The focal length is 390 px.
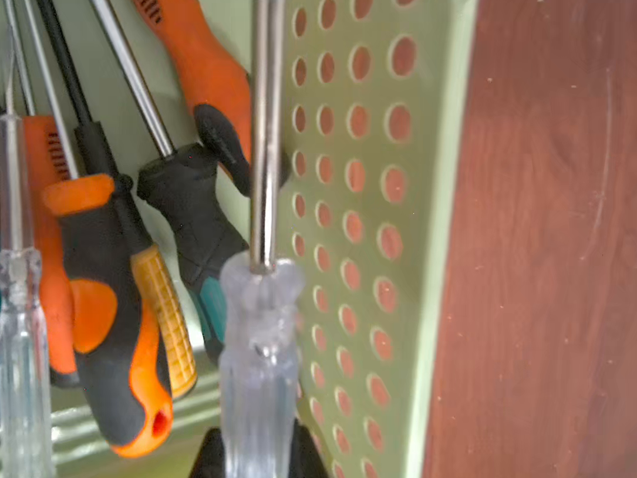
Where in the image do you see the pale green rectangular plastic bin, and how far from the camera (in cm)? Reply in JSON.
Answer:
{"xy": [363, 157], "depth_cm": 10.6}

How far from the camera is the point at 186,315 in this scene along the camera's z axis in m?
0.162

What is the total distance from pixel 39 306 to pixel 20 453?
0.040 metres

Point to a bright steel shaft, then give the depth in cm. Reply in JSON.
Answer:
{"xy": [265, 194], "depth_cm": 7.1}

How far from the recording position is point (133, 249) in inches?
4.64

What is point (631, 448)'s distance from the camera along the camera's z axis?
43.1cm

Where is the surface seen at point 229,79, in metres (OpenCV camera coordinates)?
(-0.029, -0.049, 0.123)

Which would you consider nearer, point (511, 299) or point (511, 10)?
point (511, 10)

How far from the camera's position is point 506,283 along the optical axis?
266 millimetres

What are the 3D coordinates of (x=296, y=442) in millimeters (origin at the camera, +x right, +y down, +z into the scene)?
(-5, 39, 85)

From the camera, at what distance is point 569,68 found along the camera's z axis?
9.46 inches

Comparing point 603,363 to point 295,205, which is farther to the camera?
point 603,363

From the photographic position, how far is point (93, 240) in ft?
0.348

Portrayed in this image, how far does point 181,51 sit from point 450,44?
81 millimetres

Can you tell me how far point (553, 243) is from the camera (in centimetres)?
27.9

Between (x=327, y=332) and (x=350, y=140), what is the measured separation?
0.194 ft

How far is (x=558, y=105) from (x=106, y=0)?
9.50 inches

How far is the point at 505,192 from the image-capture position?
0.797 ft

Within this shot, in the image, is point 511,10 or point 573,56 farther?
point 573,56
